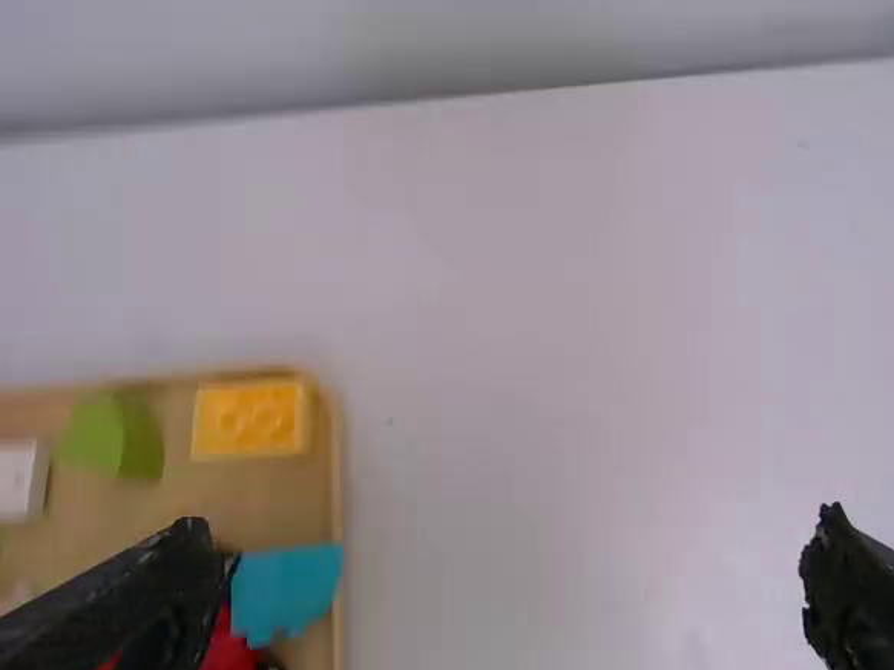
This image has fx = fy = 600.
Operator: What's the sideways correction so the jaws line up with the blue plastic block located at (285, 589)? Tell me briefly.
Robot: Around 86 millimeters left.
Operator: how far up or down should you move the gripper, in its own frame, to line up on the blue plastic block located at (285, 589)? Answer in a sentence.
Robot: Shift 119 millimeters down.
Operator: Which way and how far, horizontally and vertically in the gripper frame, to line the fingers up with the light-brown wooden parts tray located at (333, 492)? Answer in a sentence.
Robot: Move 78 millimeters left and 112 millimeters down.
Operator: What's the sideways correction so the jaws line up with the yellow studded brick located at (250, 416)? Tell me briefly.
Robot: Around 114 millimeters left.
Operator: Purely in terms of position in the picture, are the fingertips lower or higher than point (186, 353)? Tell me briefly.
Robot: In the picture, the fingertips appear lower than point (186, 353).
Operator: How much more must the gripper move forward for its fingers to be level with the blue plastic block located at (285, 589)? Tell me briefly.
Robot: 96 millimeters in the pointing direction.
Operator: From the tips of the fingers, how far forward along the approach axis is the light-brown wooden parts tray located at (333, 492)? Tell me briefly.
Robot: 144 millimeters more.
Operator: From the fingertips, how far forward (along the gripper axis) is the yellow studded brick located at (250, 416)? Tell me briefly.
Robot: About 154 millimeters.
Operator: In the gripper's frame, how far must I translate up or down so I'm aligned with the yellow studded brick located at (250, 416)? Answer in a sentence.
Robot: It's 77 millimeters down in the gripper's frame.
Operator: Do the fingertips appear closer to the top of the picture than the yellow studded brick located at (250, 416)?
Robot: No.
